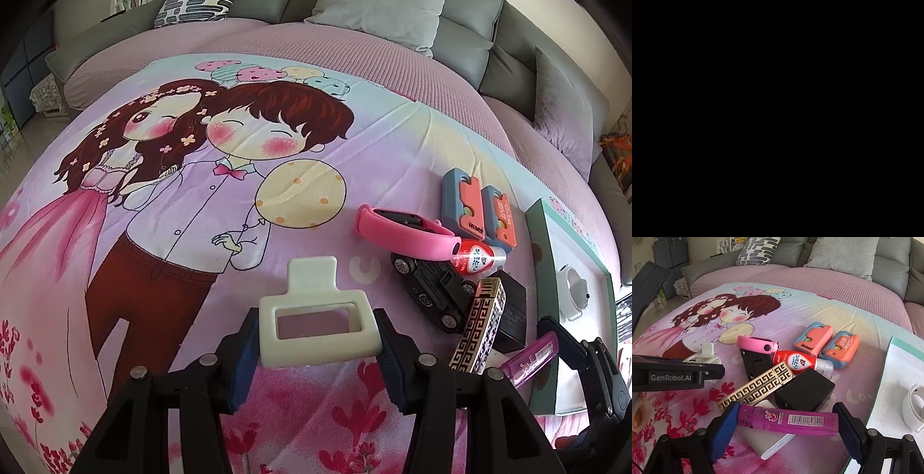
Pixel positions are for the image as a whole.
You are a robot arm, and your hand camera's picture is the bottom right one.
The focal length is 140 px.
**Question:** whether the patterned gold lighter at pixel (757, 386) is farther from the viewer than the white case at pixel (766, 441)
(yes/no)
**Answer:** Yes

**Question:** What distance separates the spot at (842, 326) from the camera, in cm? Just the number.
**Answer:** 24.2

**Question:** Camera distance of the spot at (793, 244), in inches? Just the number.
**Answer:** 34.5

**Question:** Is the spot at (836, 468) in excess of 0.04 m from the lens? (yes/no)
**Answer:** Yes

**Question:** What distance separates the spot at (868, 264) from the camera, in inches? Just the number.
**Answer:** 21.4

